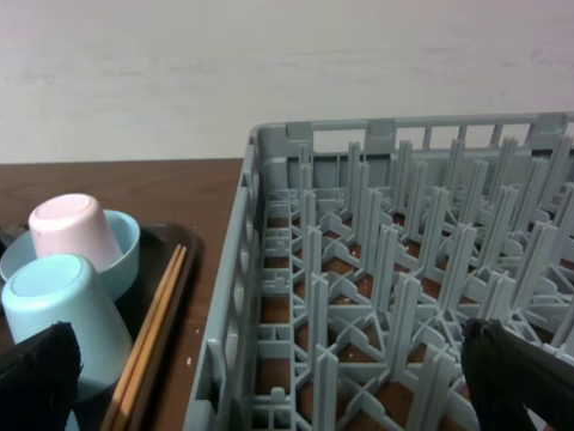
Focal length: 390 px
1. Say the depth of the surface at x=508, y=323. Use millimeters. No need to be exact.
302
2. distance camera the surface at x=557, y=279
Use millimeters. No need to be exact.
341
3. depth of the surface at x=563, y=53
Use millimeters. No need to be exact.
529
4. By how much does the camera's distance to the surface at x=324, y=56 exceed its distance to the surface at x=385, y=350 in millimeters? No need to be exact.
255
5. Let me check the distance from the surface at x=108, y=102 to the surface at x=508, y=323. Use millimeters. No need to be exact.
577
